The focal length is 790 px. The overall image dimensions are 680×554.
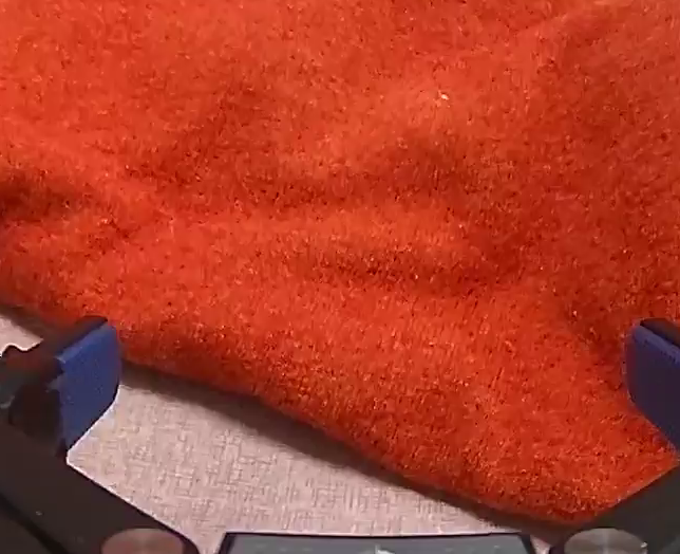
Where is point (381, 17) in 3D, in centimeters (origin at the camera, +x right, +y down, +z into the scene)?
(1.3, -8.0, 23.5)

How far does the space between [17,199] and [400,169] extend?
0.103 m

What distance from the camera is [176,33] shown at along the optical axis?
225 millimetres

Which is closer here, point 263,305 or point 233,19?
point 263,305

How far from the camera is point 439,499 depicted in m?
0.191

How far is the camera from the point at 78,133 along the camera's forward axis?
20.5 cm

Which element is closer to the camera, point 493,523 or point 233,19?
point 493,523

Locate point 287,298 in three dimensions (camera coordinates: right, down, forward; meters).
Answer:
(-0.013, 0.005, 0.194)

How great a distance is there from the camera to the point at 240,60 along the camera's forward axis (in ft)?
0.722

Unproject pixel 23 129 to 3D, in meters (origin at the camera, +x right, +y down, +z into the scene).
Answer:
(-0.087, -0.038, 0.200)

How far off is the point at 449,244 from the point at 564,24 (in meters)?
0.082

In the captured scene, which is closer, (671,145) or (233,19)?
(671,145)

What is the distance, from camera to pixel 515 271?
20.5 cm

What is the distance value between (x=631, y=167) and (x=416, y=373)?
78 mm

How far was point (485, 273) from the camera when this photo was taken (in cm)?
20.5

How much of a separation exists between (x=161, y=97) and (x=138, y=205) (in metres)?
0.035

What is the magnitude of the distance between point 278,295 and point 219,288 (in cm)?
1.5

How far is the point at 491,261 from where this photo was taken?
0.206 m

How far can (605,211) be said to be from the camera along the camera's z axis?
197 mm

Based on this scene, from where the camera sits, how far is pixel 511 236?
0.677 ft
